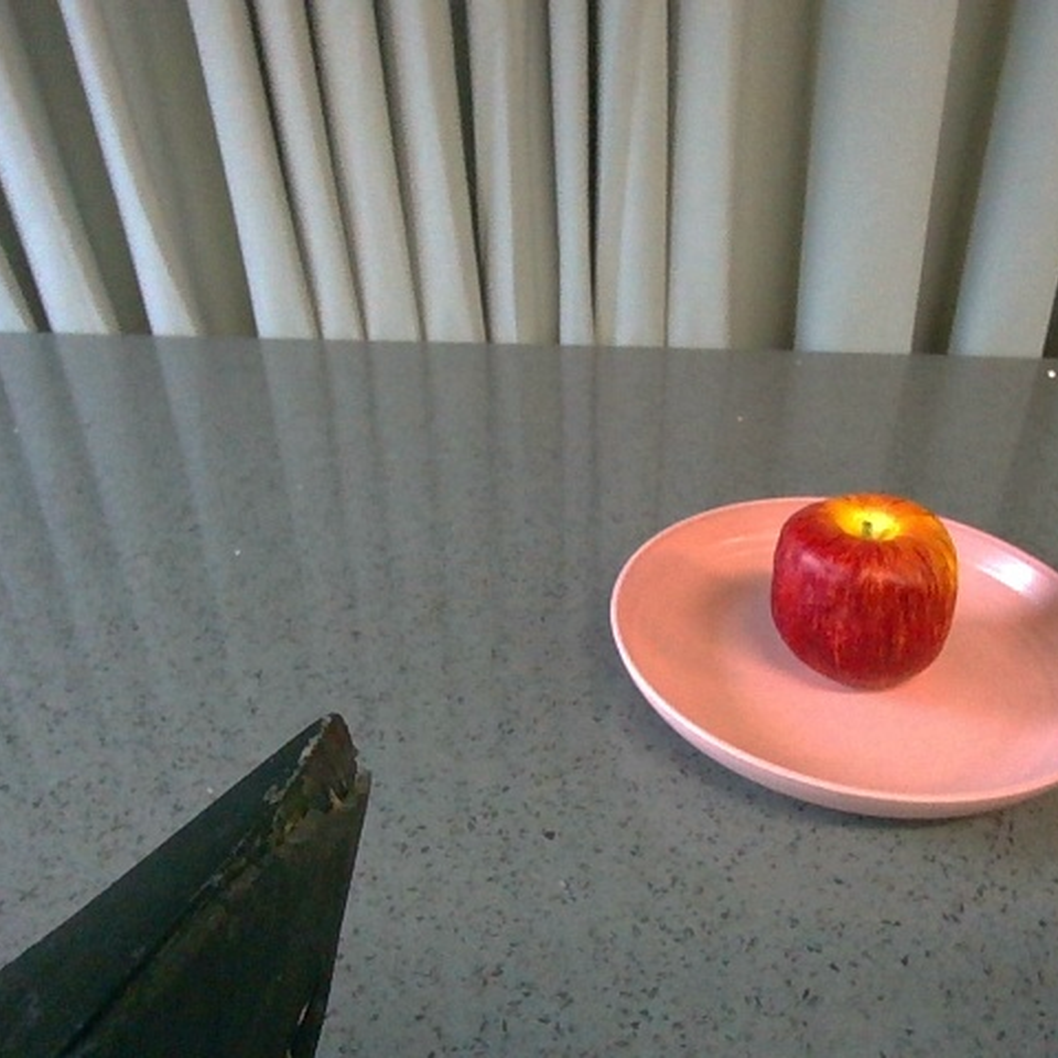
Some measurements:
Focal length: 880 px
Q: If this photo were mirrored left to right, would the part of the plate at pixel (990, 728) end up on the left half?
1. yes
2. no
A: 1
Q: Suppose a fan blew on the apple from the side that faces away from the centre of the picture. Which way would it get pushed, left or right?
1. right
2. left
A: 2
